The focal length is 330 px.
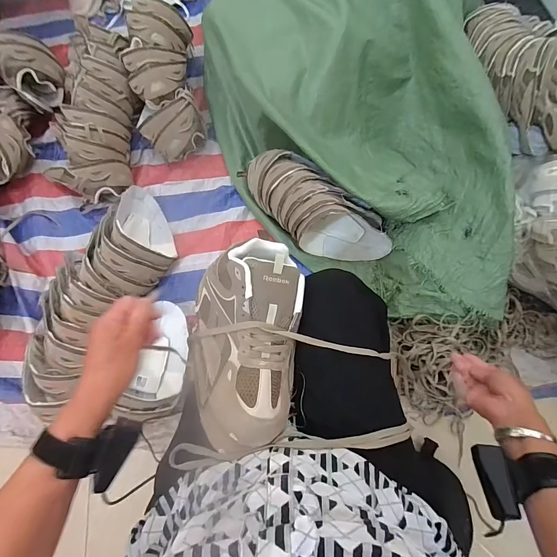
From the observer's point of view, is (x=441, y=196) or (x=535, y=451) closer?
(x=535, y=451)

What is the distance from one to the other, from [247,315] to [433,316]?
52.1 cm

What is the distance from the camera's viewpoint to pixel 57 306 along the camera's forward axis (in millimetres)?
726

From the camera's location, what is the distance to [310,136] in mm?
766

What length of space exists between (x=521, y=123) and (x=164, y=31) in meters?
0.892

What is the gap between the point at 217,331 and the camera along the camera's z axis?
0.396 meters

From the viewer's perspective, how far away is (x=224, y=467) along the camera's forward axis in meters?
0.356

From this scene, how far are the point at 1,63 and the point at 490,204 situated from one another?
1.209 metres

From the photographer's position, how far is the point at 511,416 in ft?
1.349

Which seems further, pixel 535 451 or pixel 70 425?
pixel 535 451

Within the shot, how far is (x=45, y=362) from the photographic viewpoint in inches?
27.17

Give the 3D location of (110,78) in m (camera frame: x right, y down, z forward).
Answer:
(-0.444, -0.530, 0.866)

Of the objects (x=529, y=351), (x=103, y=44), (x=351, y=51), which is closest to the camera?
(x=351, y=51)

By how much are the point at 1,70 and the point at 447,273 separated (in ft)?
3.913

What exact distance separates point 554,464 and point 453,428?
1.404ft

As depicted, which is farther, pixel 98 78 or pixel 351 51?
pixel 98 78

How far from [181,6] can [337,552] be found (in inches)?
56.71

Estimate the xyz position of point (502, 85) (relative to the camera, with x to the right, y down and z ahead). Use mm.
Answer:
(494, -426, 720)

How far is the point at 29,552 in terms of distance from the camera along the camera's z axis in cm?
27.1

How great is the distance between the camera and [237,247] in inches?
17.33

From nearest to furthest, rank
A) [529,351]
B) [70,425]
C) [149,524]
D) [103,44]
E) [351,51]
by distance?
[70,425]
[149,524]
[351,51]
[529,351]
[103,44]

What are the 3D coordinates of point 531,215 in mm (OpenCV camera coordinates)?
(515, -129, 666)

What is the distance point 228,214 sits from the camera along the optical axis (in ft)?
2.898
